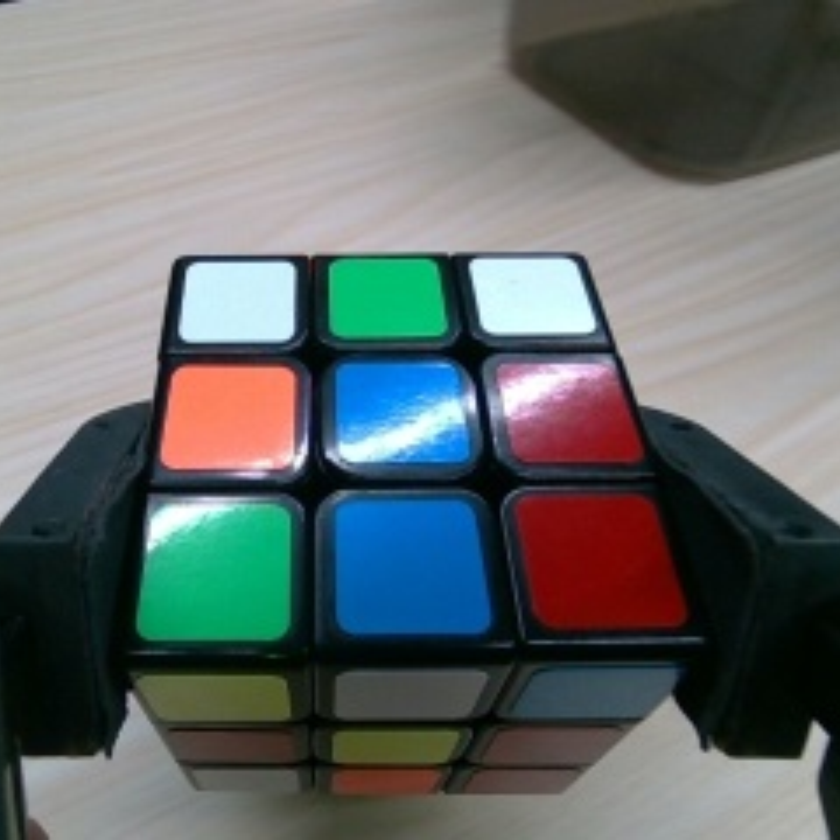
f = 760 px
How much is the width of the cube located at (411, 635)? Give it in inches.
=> 2.0 in or so.
